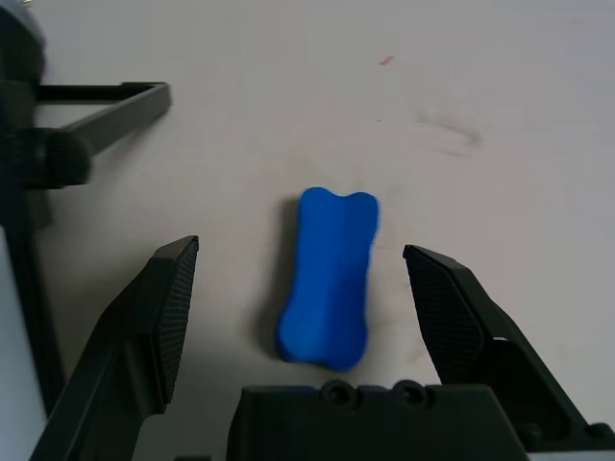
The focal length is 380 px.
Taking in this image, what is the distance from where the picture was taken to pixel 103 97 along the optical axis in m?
0.175

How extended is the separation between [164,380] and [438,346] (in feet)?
0.253

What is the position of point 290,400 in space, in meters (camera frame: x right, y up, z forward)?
(-0.002, -0.028, 0.063)

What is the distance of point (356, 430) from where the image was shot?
57 mm

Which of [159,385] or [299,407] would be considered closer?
[299,407]

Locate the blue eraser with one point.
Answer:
[329, 278]

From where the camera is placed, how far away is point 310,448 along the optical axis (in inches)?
2.16

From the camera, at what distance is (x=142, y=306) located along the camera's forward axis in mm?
89

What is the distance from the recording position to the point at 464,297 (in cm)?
9.9

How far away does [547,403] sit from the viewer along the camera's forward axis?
75 millimetres

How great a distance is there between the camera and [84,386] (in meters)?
0.069

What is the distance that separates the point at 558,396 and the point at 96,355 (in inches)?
3.64

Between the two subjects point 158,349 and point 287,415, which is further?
point 158,349

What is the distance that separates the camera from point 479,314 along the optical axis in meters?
0.092

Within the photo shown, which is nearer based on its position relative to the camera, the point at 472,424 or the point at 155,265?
the point at 472,424

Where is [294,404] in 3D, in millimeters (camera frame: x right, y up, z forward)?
(-1, -29, 62)

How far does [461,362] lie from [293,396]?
0.056 m

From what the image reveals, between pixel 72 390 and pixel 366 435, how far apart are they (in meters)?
0.053
